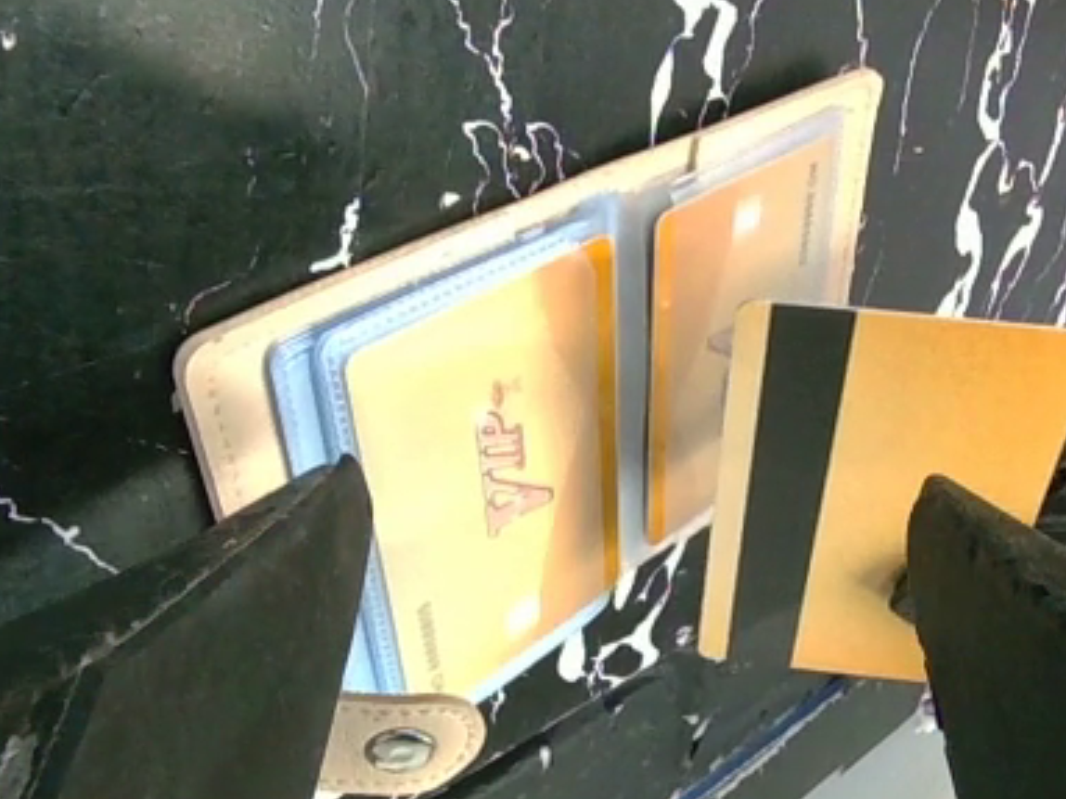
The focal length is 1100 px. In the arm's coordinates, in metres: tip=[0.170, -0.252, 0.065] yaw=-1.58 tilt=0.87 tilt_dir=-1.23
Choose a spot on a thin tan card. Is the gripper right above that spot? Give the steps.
Thin tan card: at (482, 407)
Going straight down, the gripper lands at: (437, 369)
Offset right in the picture ≈ 0.007 m
Offset up in the picture ≈ -0.011 m
Picture right, in the arm's axes = (cos(yaw), sin(yaw)) = (cos(-1.58), sin(-1.58)) = (-0.009, -1.000)
Picture up, in the arm's axes = (-sin(yaw), cos(yaw)) = (1.000, -0.009)
Move = offset right * picture right + offset up * picture up = 0.007 * (-0.009, -1.000) + (-0.011) * (1.000, -0.009) = (-0.011, -0.007) m
Target = tip + move = (0.170, -0.252) + (-0.011, -0.007) = (0.159, -0.259) m
Distance to move = sqrt((-0.011)^2 + (-0.007)^2) = 0.013 m
Lined up (within 0.02 m)? 0.013 < 0.02, so yes
